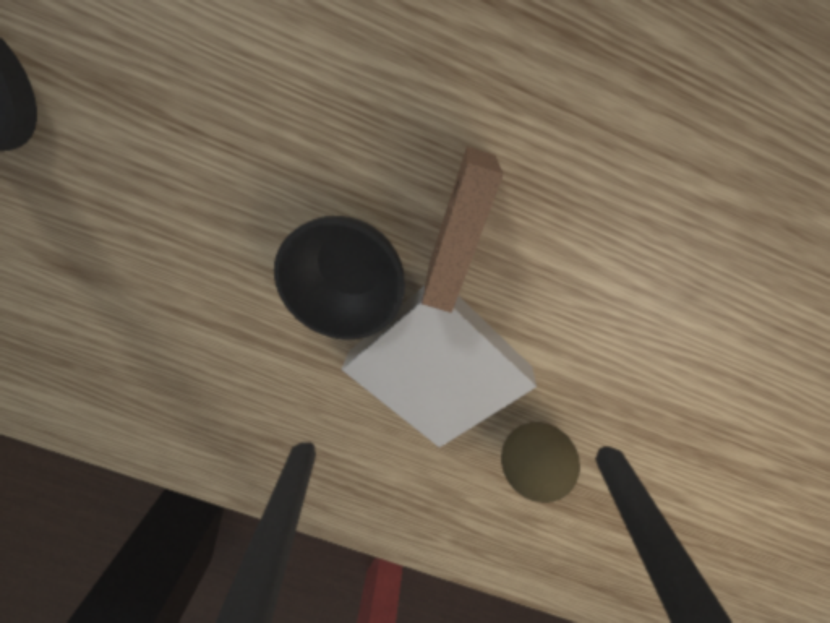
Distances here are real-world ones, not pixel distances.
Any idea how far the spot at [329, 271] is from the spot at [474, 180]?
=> 146 millimetres
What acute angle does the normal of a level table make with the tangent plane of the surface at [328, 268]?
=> 88°
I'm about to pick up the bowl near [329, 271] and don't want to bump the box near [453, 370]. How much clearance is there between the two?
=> 8 millimetres
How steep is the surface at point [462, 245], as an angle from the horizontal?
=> 0°
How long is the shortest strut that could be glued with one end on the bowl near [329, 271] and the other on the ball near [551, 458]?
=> 155 millimetres
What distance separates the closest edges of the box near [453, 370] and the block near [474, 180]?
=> 6 millimetres
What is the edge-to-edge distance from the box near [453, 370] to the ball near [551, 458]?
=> 30 millimetres
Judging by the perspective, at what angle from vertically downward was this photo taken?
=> 30°
